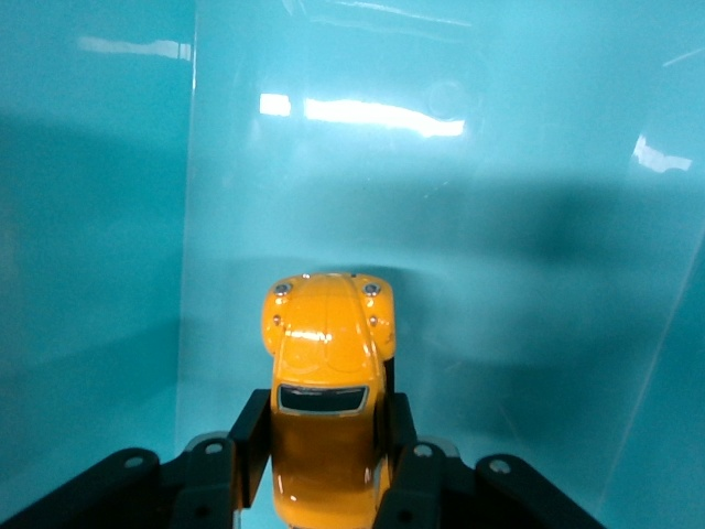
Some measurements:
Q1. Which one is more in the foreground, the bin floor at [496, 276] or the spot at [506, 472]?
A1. Comparing how far the bin floor at [496, 276] and the spot at [506, 472] are from the camera, the nearer is the spot at [506, 472].

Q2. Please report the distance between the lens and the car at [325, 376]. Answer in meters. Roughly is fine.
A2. As far as I can tell, the car at [325, 376] is 0.14m from the camera.

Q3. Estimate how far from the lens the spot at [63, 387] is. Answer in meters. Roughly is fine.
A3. Relative to the camera, the spot at [63, 387] sits at a depth of 0.15m.

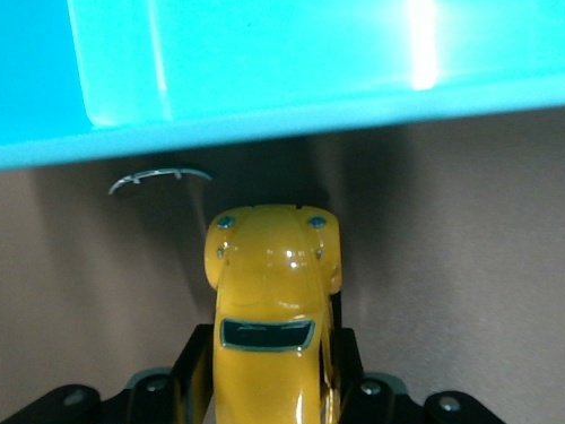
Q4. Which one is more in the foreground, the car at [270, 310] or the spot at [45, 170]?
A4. Comparing how far the car at [270, 310] and the spot at [45, 170] are from the camera, the nearer is the car at [270, 310].

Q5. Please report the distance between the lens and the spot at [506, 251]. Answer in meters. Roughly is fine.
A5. As far as I can tell, the spot at [506, 251] is 0.15m from the camera.

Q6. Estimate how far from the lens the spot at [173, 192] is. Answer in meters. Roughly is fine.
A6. Relative to the camera, the spot at [173, 192] sits at a depth of 0.17m.

